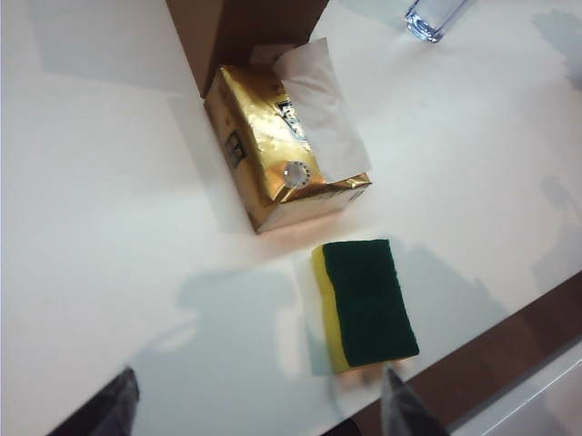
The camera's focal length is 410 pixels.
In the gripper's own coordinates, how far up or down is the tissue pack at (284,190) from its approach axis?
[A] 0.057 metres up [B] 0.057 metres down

[B]

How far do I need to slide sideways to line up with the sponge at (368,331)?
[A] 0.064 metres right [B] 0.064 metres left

[A]

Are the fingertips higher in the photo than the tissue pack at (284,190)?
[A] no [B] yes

[A]

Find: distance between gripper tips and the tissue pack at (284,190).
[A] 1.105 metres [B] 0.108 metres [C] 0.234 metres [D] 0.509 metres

[C]

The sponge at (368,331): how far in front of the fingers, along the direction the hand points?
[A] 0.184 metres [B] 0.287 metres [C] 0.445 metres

[A]

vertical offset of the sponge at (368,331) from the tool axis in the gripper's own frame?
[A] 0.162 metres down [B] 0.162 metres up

[A]

